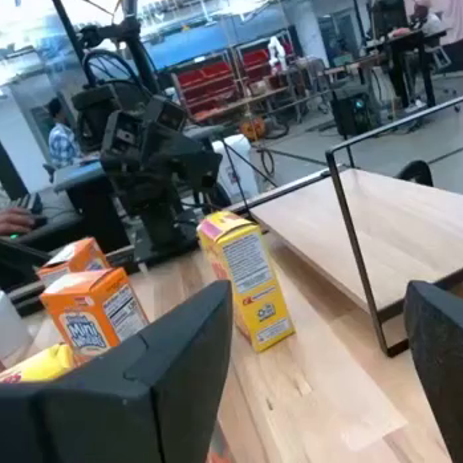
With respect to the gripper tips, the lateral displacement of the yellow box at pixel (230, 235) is 5.7 centimeters left.
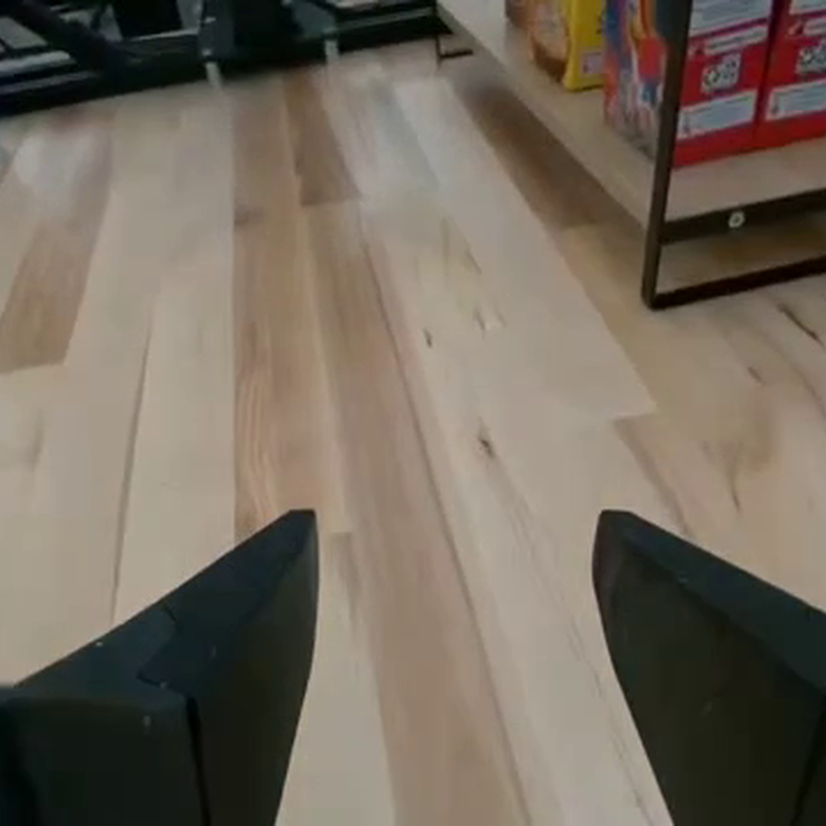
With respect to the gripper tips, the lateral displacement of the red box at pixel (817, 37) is 17.5 centimeters right.
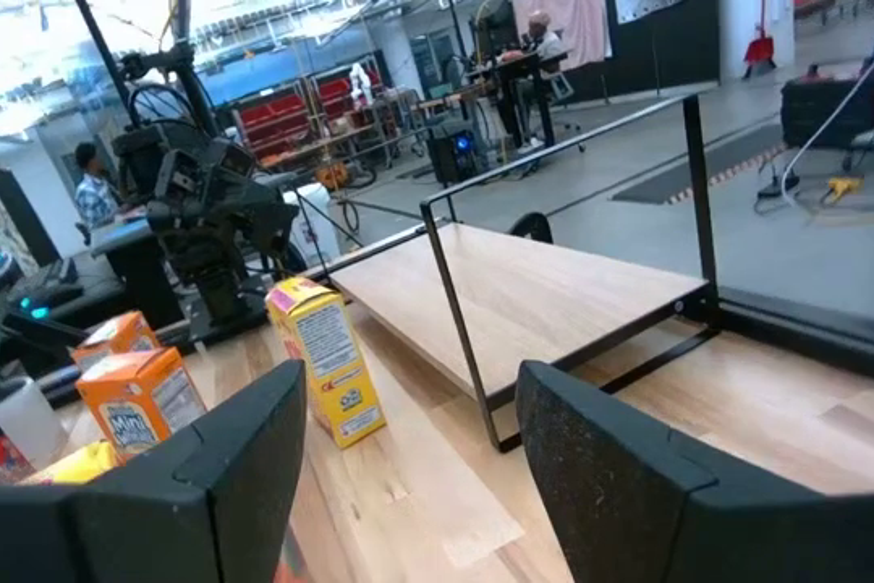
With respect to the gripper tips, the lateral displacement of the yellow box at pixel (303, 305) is 5.7 centimeters left.
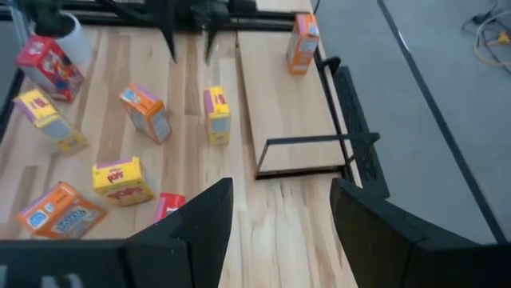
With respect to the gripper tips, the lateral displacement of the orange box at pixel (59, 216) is 30.8 centimeters left.
